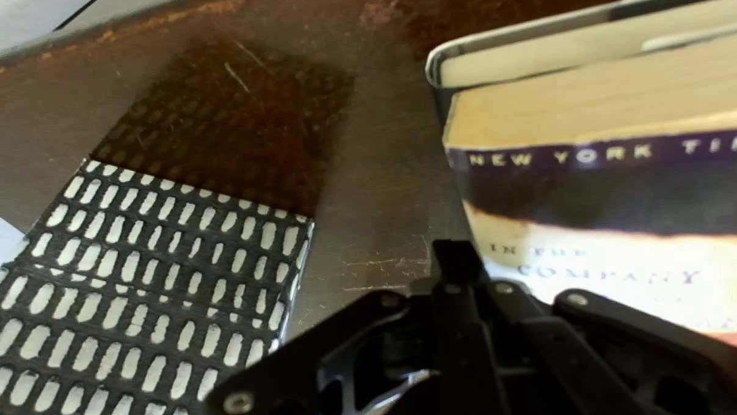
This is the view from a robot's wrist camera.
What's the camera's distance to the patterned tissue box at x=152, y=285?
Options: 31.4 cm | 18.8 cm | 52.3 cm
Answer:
18.8 cm
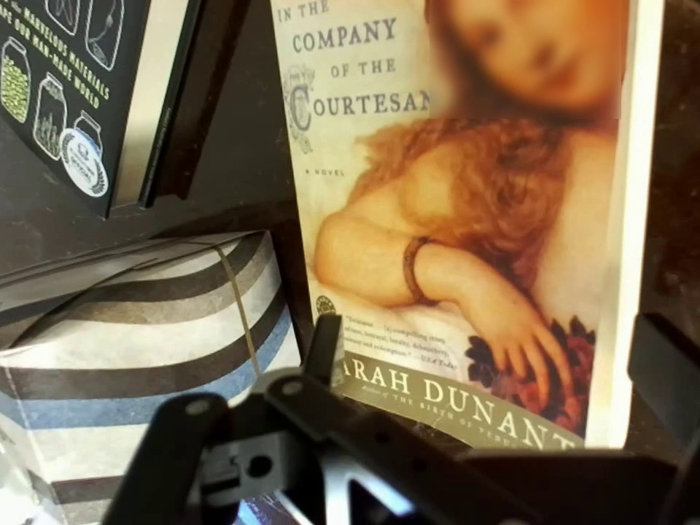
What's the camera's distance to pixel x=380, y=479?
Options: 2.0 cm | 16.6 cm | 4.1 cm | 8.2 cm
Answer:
8.2 cm
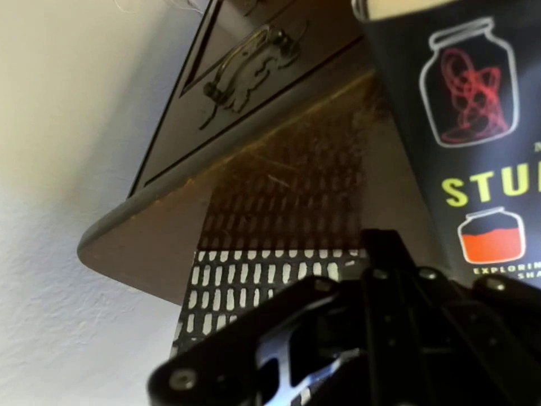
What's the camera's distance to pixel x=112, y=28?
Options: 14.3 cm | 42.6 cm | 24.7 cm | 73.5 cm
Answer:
73.5 cm
